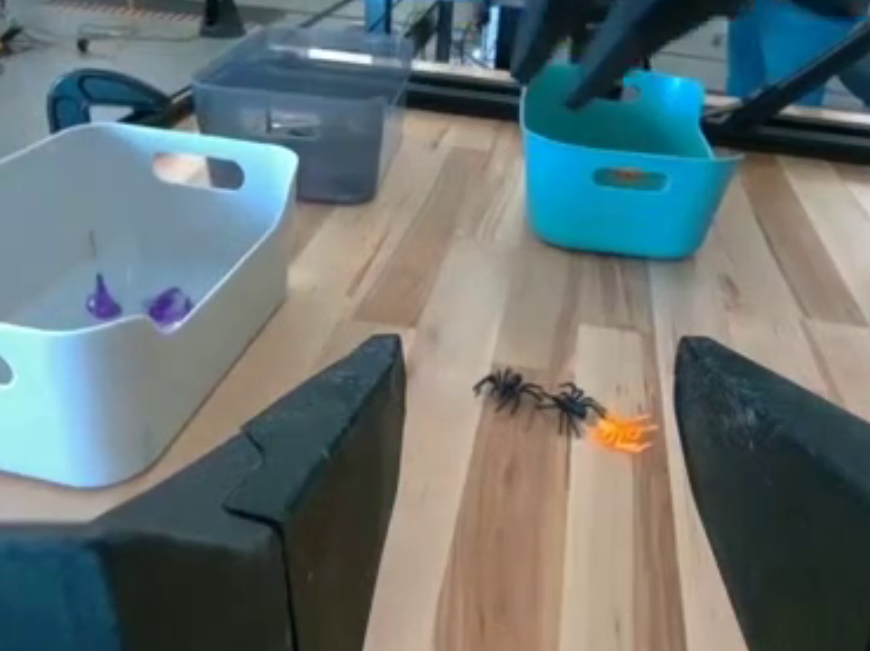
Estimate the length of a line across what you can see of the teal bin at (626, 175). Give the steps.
Physical span ≈ 12.8 cm
Edges: (528, 156), (735, 170)
Span in pixels = √((735 - 528)² + (170 - 156)²) = 207 px
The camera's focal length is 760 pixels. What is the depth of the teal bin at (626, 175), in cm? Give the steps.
Depth = focal length · physical span / span in pixels = 760 · 12.8 / 207 = 47.0 cm
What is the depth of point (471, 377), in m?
0.387
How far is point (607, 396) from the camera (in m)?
0.382
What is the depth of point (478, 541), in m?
0.296
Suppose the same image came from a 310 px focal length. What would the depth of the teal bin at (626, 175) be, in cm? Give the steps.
Depth = focal length · physical span / span in pixels = 310 · 12.8 / 207 = 19.2 cm
